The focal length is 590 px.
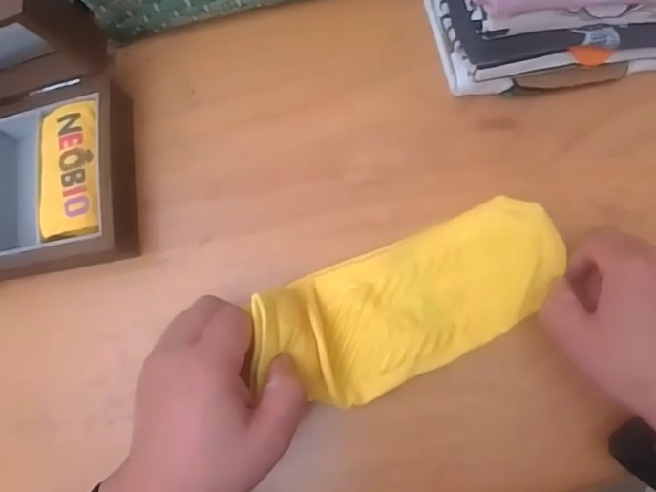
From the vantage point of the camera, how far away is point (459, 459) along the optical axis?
0.365m

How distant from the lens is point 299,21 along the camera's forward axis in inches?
16.57

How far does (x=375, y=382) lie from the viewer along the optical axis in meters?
0.368

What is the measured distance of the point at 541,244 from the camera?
1.178ft

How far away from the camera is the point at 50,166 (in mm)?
374

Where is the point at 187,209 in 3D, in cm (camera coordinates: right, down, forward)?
(-10.0, -2.5, 40.8)

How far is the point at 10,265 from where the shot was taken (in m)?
0.374

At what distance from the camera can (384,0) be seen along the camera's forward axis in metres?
0.415

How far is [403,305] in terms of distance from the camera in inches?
14.76

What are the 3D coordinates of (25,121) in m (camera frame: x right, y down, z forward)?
(-0.226, -0.088, 0.385)

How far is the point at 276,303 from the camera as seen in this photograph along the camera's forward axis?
0.343 m

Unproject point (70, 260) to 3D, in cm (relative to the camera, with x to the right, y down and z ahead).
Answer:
(-17.5, 1.0, 36.9)
